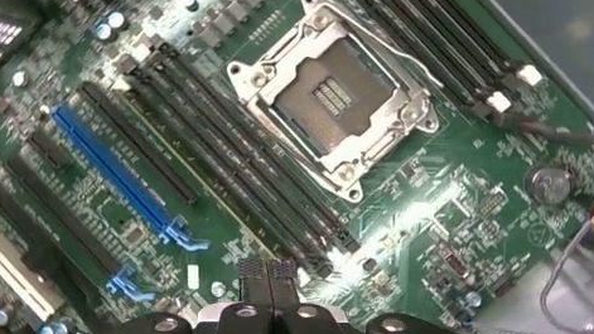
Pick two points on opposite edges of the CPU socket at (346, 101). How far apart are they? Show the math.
Actual span ≈ 8.5 cm
Opposite edges: (283, 35), (392, 149)
Span in pixels = √((392 − 283)² + (149 − 35)²) = 158 px
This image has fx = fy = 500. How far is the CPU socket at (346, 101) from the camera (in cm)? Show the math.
Distance = focal length × actual span / span in pixels = 500 × 8.5 / 158 = 26.9 cm
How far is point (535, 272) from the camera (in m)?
0.27
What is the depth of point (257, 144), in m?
0.27
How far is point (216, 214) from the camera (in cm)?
28.1
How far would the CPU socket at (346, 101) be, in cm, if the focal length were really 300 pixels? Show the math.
Distance = focal length × actual span / span in pixels = 300 × 8.5 / 158 = 16.1 cm
